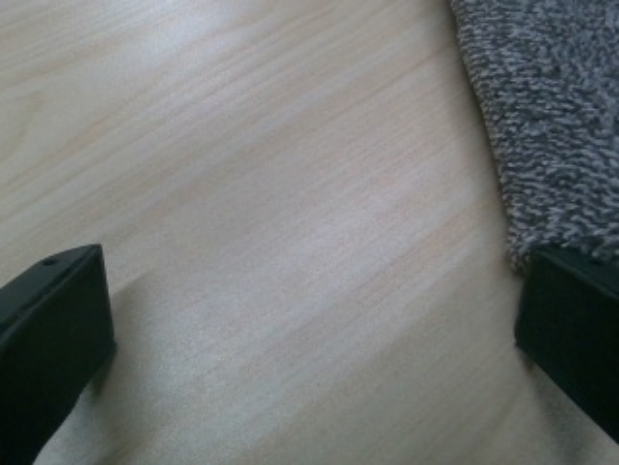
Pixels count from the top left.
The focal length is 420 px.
camera depth of the cloth at (x=585, y=126) (inches)	4
camera depth of the point at (x=385, y=138) (inches)	5
camera depth of the point at (x=171, y=318) (inches)	4
camera depth of the point at (x=169, y=200) (inches)	4
